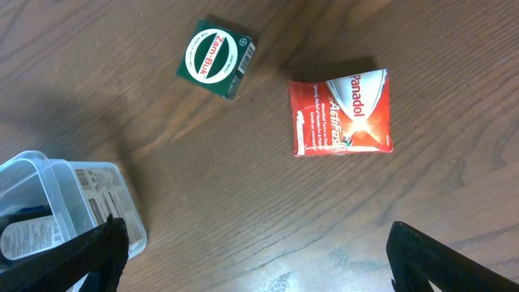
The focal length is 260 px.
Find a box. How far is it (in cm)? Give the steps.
Location: (220, 49)
Endpoints: (187, 46), (245, 71)
Size in the image = √((245 − 187)² + (71 − 46)²) = 63 px
Real size ≈ 6.5 cm
Depth = focal length × real size ÷ size in the image = 260 × 6.5 ÷ 63 = 26.8 cm
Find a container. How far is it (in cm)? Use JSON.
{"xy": [75, 186], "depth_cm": 23.2}
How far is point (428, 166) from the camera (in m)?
0.237
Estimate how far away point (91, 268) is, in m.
0.077
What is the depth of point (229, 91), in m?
0.265
